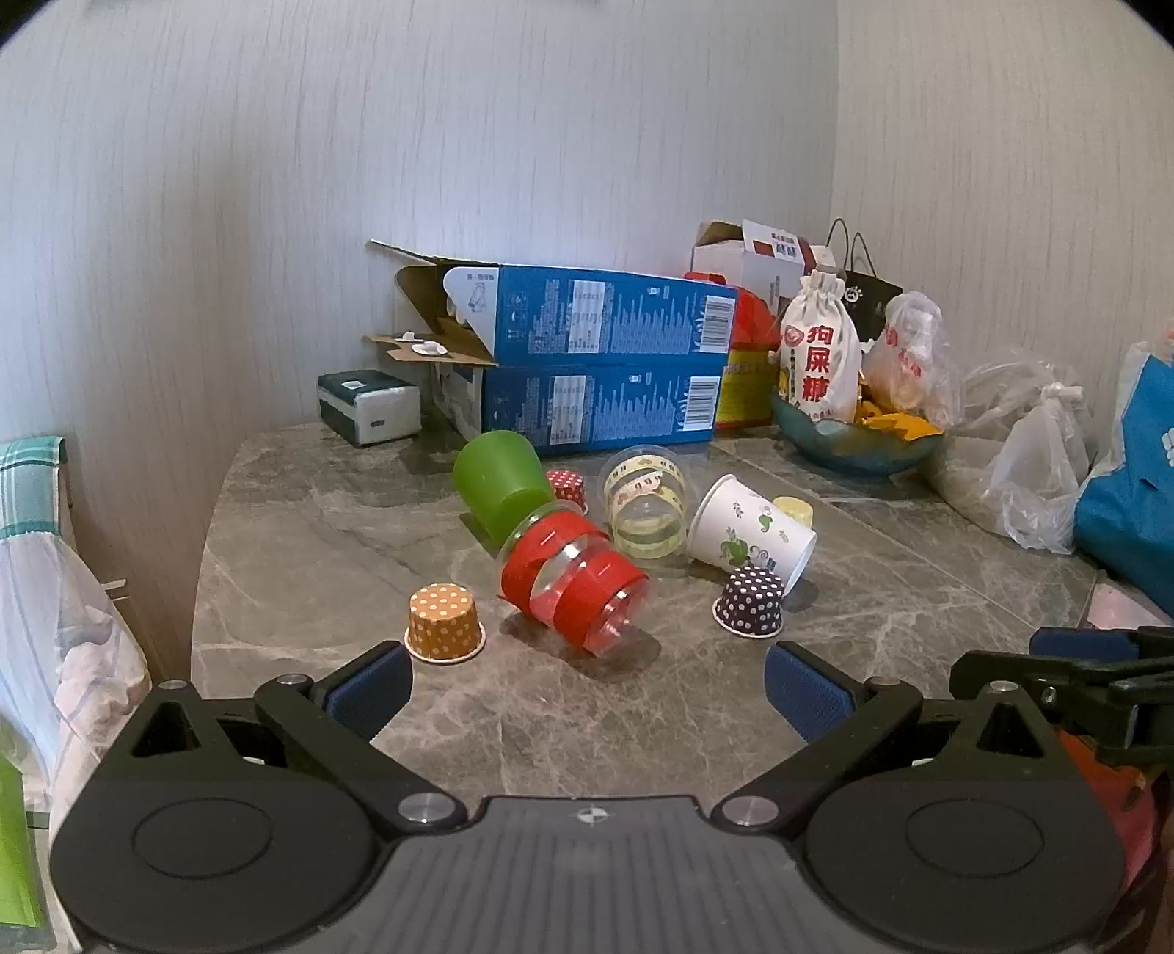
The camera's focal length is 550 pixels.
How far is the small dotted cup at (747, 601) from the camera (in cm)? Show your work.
Real span ≈ 4.7 cm
Opposite edges: (747, 637), (749, 566)
Span in the image = √((749 - 747)² + (637 - 566)²) = 71 px
Distance = focal length × real span / span in the image = 550 × 4.7 / 71 = 36.4 cm
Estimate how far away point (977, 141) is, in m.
0.634
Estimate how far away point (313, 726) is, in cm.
7.6
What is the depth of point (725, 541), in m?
0.376
